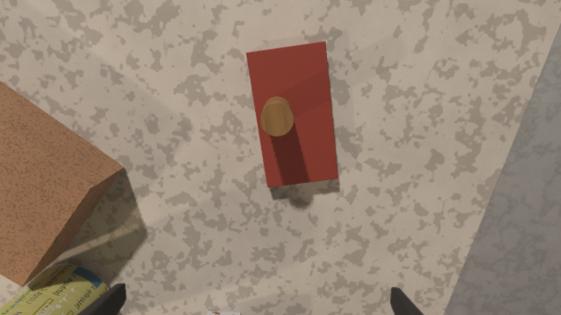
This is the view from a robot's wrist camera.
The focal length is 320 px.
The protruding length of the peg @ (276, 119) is 4.0 cm.
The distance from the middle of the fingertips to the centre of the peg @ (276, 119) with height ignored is 4.7 cm.
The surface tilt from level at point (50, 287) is 90 deg.
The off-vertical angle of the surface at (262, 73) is 90 deg.
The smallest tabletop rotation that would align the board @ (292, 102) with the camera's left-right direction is 82 deg.
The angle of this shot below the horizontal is 74 deg.
